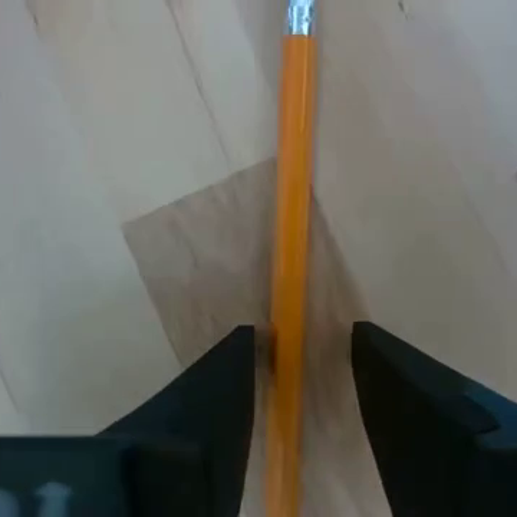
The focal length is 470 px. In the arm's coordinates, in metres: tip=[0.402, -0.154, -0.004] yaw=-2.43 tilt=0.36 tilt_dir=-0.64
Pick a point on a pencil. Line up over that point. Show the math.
Pencil: at (290, 244)
Spot straight below the gripper: (302, 344)
Error right in the image: about -0.002 m
Error up in the image: about 0.023 m
Image right, in the arm's axes = (cos(yaw), sin(yaw)) = (cos(-2.43), sin(-2.43)) = (-0.757, -0.653)
Image up, in the arm's axes = (-sin(yaw), cos(yaw)) = (0.653, -0.757)
Move = error right * image right + error up * image up = -0.002 * (-0.757, -0.653) + 0.023 * (0.653, -0.757) = (0.017, -0.016) m
Target = tip + move = (0.402, -0.154) + (0.017, -0.016) = (0.419, -0.170) m
Distance to move = sqrt(0.017^2 + (-0.016)^2) = 0.023 m
Lined up before the move (within 0.02 m)? 0.023 >= 0.02, so no
